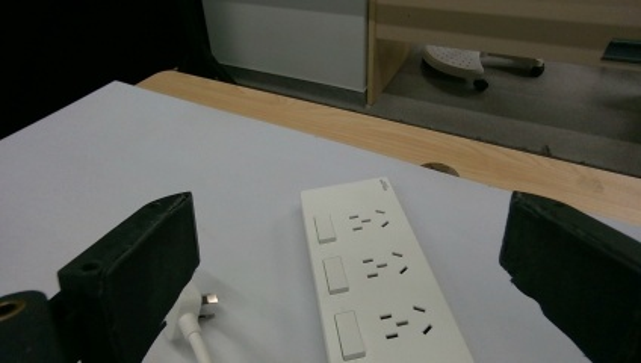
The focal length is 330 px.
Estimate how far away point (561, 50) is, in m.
1.112
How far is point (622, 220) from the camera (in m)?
0.310
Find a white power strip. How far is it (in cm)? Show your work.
Location: (386, 313)
Opposite edges: (317, 288), (430, 269)
Span in the image = √((430 − 317)² + (288 − 269)²) = 115 px
True span ≈ 8.3 cm
Depth = focal length × true span / span in the image = 330 × 8.3 / 115 = 23.8 cm
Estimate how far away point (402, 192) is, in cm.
32.8
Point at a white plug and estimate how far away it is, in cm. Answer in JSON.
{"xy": [183, 313], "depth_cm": 22.0}
